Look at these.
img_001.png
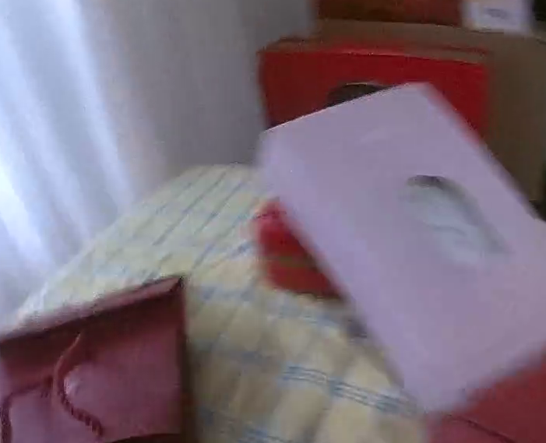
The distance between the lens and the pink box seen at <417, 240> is 22.1 cm.
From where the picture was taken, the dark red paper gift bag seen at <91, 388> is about 22.6 cm away.
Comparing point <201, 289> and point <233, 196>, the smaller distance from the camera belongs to point <201, 289>.
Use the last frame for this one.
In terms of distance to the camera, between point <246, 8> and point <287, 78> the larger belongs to point <287, 78>.
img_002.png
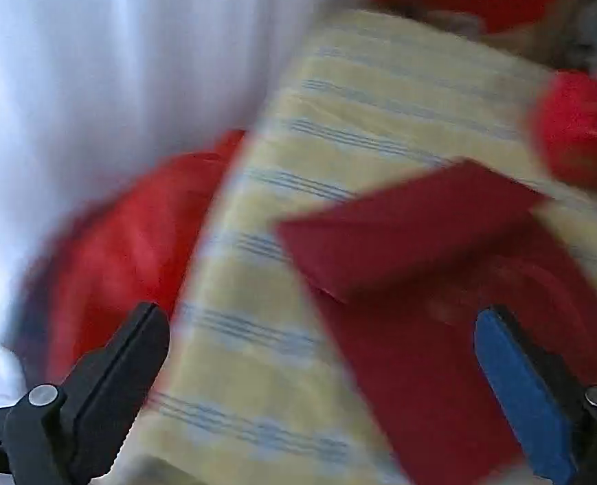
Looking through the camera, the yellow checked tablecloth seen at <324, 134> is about 27.3 cm away.
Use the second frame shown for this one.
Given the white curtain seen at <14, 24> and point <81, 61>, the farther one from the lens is point <81, 61>.
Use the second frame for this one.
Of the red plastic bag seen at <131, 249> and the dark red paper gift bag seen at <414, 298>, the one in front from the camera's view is the dark red paper gift bag.
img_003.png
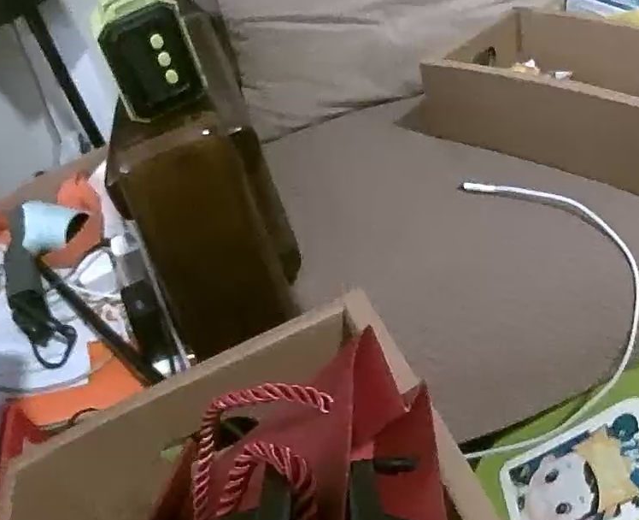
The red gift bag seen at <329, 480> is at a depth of 11.3 cm.
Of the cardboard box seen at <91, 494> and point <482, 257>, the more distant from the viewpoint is point <482, 257>.
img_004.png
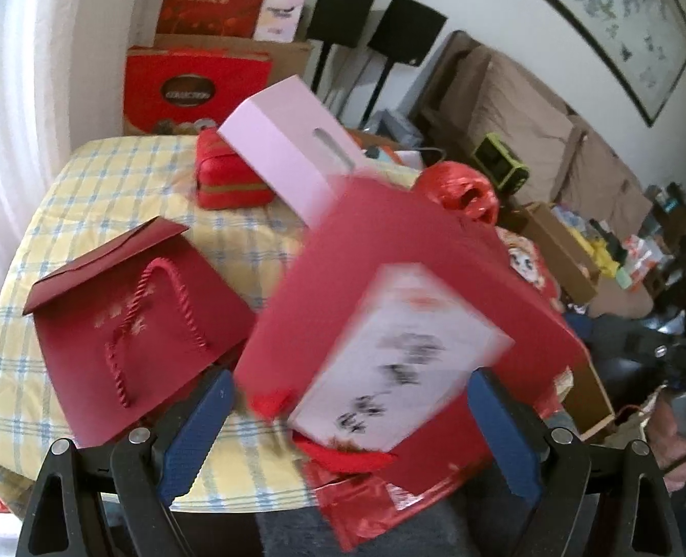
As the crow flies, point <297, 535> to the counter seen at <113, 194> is 35.1 cm.
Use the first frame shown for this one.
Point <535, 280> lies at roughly 22.3 cm from the camera.
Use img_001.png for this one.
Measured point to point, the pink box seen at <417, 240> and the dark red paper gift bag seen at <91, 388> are 18.1 cm apart.
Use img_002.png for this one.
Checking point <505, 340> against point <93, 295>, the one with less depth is point <505, 340>.
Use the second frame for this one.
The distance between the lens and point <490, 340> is 9.7 cm.
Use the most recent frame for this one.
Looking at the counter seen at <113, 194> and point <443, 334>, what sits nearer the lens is point <443, 334>.
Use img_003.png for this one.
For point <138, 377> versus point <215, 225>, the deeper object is point <138, 377>.
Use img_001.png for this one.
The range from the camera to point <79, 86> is 46.7 cm.
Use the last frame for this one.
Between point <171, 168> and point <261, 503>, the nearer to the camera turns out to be point <261, 503>.
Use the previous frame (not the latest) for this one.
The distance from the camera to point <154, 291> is 41.5 cm.
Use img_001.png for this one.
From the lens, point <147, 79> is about 49.4 cm away.
